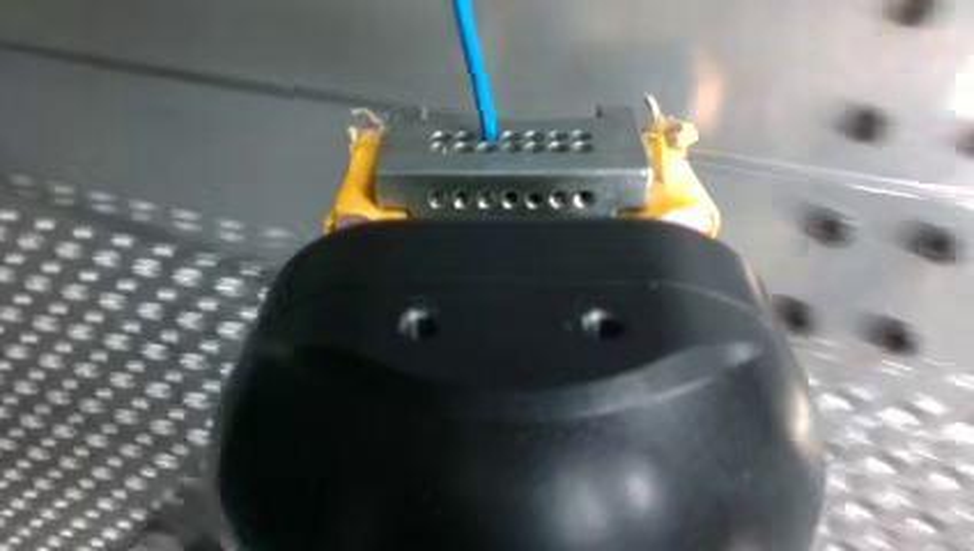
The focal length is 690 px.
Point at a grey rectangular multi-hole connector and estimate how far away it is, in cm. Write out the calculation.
Position in the image: (563, 166)
Edge pixels: (380, 163), (646, 163)
Size in the image = 646 - 380 = 266 px
Physical size ≈ 5.5 cm
Distance = focal length · physical size / size in the image = 690 · 5.5 / 266 = 14.3 cm
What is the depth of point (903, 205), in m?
0.20
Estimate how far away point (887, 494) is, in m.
0.23
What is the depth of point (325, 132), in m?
0.24
